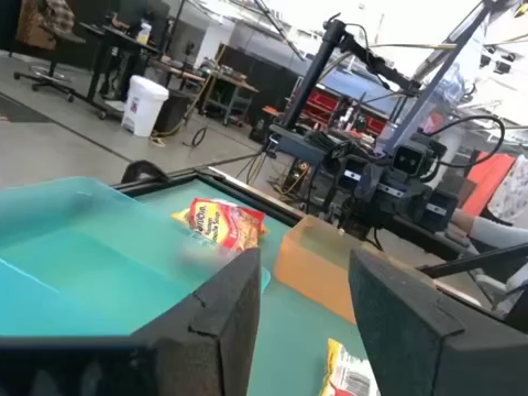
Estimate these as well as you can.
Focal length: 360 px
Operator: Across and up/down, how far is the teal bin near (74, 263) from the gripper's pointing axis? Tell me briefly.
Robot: You'd move 22.0 cm to the left and 13.2 cm down.
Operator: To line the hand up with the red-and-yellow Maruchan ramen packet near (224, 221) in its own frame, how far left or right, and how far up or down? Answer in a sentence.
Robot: Move the gripper 8.3 cm to the left and 15.2 cm down.
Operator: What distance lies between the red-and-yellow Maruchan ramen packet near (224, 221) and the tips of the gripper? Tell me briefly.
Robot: It measures 42.7 cm.
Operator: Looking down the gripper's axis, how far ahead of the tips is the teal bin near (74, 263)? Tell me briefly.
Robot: 23.1 cm from the fingertips.
